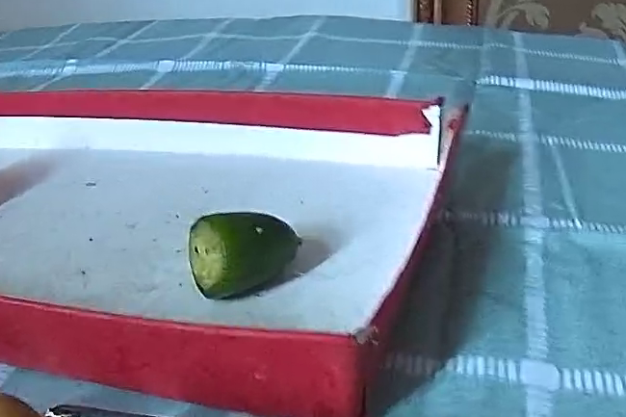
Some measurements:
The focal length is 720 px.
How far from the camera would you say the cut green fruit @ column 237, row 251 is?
10 inches
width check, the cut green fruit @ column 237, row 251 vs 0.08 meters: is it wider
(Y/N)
N
